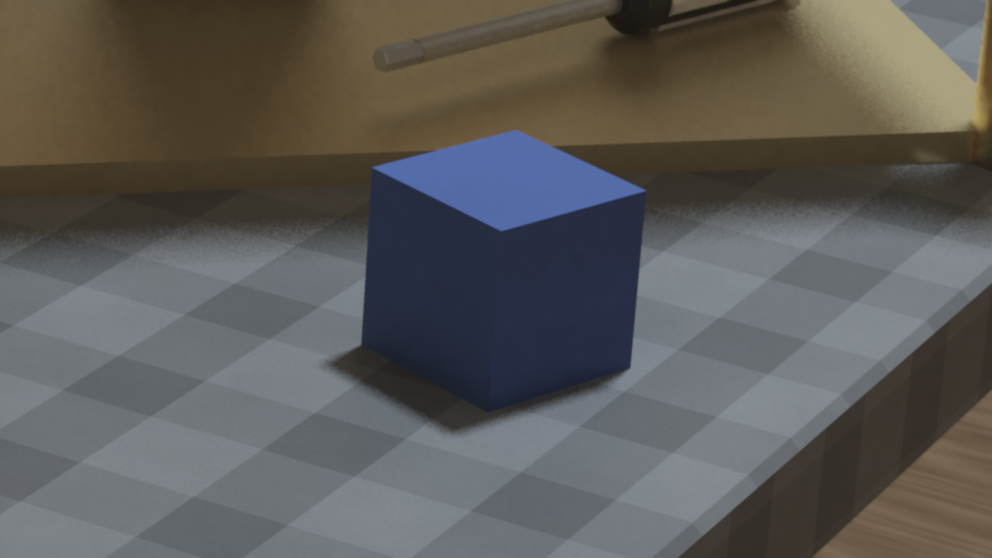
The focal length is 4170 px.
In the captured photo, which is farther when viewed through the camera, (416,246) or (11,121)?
(11,121)

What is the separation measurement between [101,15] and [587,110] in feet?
0.362

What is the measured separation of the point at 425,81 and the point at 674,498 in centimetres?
18.2

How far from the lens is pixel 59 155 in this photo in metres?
0.815

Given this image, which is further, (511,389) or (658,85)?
(658,85)

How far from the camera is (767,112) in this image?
33.99 inches

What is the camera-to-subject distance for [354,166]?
82.7 cm

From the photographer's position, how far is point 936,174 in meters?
0.856

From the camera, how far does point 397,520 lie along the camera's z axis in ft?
2.274

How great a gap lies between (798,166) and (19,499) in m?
0.224

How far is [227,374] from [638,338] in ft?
0.259

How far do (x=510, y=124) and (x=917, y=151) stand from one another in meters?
0.085

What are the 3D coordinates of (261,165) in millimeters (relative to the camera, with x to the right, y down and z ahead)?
(-46, -22, 822)

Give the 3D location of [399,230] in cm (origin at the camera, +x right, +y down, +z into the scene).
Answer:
(-1.7, -0.9, 74.2)

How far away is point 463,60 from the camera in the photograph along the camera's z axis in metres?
0.880

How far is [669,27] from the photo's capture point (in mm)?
904

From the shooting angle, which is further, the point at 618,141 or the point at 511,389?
the point at 618,141

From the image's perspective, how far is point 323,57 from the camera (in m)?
0.875

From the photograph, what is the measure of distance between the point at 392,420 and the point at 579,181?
0.056m

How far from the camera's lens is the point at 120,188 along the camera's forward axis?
2.677 feet

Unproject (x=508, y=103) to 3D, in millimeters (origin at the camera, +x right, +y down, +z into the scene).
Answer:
(3, -36, 858)
